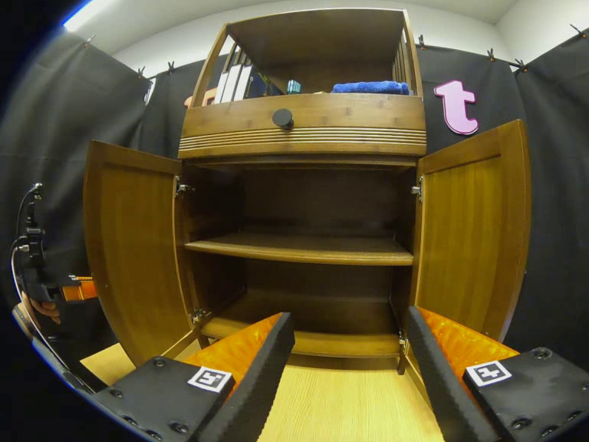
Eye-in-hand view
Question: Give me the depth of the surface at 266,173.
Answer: 88.2 cm

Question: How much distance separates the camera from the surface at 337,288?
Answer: 84.4 cm

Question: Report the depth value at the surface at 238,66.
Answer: 57.6 cm

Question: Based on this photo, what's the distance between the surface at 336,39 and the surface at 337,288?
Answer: 102.9 cm

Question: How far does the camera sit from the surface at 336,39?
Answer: 64.6 cm

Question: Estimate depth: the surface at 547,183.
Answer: 56.4 cm

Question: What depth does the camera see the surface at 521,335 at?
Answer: 58.6 cm

